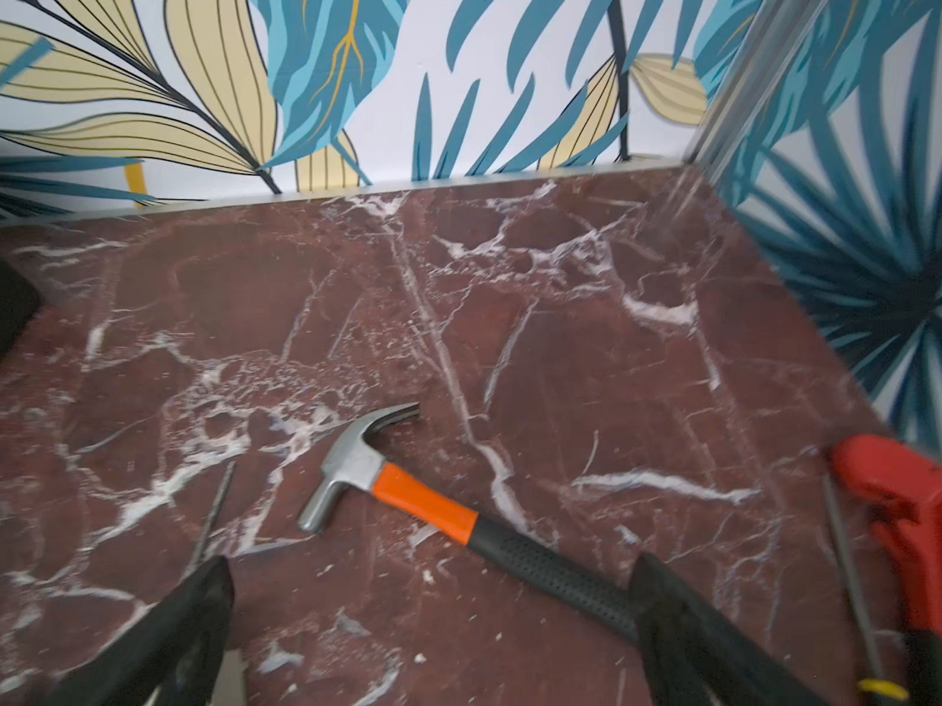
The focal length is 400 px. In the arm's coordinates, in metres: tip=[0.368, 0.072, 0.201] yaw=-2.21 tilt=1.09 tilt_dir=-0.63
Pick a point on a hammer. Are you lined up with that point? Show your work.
Hammer: pixel (358, 466)
Going straight down, the gripper lands at: (435, 624)
Gap right in the image ≈ -0.053 m
Gap up in the image ≈ 0.084 m
Image right, in the arm's axes = (cos(yaw), sin(yaw)) = (cos(-2.21), sin(-2.21)) = (-0.597, -0.803)
Image up, in the arm's axes = (-sin(yaw), cos(yaw)) = (0.803, -0.597)
Move = gap right × image right + gap up × image up = -0.053 × (-0.597, -0.803) + 0.084 × (0.803, -0.597) = (0.099, -0.008) m
New position = tip + move = (0.368, 0.072) + (0.099, -0.008) = (0.467, 0.064) m
Length of the move = √(0.099² + (-0.008)²) = 0.099 m
Lined up (within 0.02 m)? 0.099 ≥ 0.02, so no
